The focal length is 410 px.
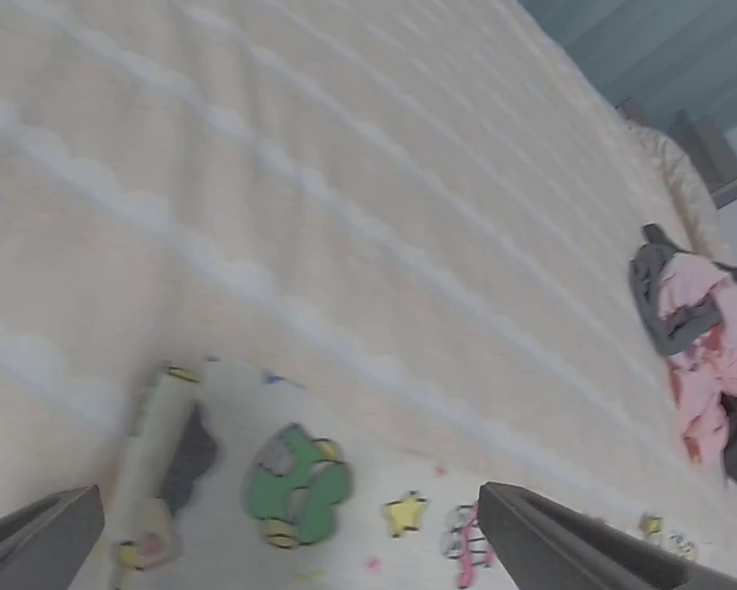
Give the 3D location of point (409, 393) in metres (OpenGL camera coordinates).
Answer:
(0.022, -0.051, -0.214)

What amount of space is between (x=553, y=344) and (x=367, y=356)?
0.189 metres

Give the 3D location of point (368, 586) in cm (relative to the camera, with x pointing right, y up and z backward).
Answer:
(0.5, -12.6, -15.9)

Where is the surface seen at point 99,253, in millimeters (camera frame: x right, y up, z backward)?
(-105, 17, -140)

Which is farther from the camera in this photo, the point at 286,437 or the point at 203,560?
the point at 286,437

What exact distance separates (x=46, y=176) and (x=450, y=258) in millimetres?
236

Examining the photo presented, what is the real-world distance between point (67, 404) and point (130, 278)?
0.055m

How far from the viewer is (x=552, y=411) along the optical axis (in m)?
0.291

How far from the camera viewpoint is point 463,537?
19.7cm

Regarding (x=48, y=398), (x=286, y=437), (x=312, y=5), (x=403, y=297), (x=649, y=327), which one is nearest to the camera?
(x=48, y=398)

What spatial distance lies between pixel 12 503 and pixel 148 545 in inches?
1.88

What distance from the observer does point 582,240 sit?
0.451 m

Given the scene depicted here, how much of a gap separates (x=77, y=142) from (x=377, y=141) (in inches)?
7.55

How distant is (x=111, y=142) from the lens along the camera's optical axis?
0.158 m

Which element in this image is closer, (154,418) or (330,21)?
(154,418)

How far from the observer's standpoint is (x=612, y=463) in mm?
327

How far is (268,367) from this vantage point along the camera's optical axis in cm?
17.0

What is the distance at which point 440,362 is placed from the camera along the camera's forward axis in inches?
9.30

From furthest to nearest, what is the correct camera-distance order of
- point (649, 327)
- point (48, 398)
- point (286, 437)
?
point (649, 327), point (286, 437), point (48, 398)

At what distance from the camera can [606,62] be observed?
126.2 centimetres

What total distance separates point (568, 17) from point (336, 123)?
137.9 cm

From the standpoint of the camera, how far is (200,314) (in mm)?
159

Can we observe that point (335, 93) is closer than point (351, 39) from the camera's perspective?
Yes
